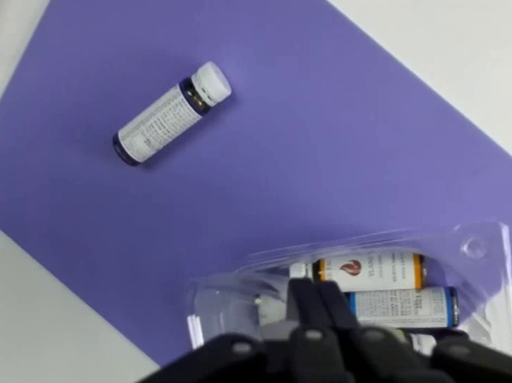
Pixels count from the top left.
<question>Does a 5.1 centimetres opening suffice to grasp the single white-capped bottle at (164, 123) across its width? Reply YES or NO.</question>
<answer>YES</answer>
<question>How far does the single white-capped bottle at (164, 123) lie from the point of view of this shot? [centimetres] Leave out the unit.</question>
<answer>31.0</answer>
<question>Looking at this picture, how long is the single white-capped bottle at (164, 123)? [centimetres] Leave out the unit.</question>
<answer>8.1</answer>
